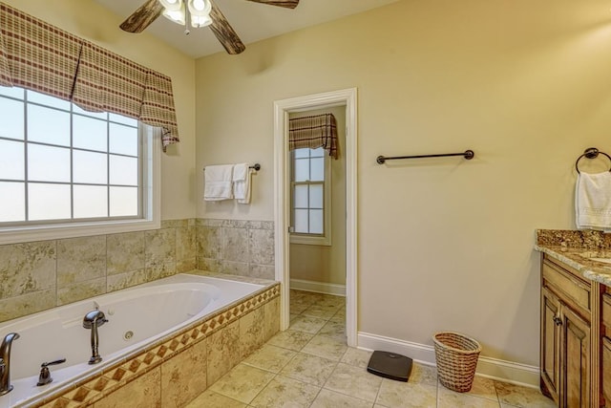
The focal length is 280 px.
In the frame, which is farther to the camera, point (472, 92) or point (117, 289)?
point (117, 289)

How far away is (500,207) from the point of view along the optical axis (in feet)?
6.10

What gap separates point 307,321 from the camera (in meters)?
2.80

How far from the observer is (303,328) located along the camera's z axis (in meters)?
2.65

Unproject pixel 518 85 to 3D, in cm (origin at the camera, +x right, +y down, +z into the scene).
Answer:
(136, -75, 181)

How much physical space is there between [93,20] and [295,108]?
1613 mm

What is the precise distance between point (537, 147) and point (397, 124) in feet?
2.84

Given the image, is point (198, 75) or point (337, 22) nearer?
point (337, 22)

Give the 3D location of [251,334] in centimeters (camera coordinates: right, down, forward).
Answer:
(-42, 102, 221)

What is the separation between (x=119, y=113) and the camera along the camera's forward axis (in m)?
2.17

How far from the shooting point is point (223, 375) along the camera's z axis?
1.92m

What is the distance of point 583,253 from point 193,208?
3048 mm

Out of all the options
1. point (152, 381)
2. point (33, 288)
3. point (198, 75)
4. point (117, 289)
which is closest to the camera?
point (152, 381)

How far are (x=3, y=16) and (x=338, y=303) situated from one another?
3487mm

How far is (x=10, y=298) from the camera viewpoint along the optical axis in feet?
5.58

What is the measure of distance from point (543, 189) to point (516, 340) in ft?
3.23

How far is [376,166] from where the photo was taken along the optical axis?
2189 mm

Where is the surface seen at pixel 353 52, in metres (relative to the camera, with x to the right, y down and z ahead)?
(0.38, -1.20, 2.25)

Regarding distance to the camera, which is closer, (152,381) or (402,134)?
(152,381)

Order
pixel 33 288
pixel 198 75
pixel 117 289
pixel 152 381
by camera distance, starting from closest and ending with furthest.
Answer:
pixel 152 381 < pixel 33 288 < pixel 117 289 < pixel 198 75

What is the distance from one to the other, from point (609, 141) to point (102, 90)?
3.27 m

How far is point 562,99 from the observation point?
172 centimetres

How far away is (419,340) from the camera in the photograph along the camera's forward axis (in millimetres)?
2092
